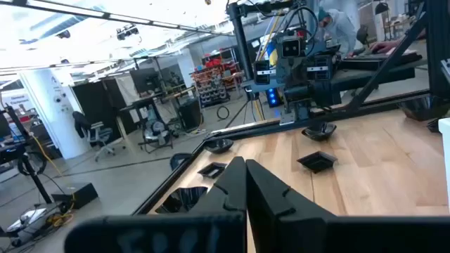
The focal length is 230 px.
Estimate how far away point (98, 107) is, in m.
4.458
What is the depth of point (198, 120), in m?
4.473
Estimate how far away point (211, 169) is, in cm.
55.4
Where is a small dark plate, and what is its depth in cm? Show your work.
Location: (214, 169)
Edge pixels: (204, 176), (223, 163)
Apparent size = √((223 − 204)² + (176 − 163)²) = 23 px
True size ≈ 5.5 cm
Depth = focal length × true size ÷ apparent size = 230 × 5.5 ÷ 23 = 55.0 cm
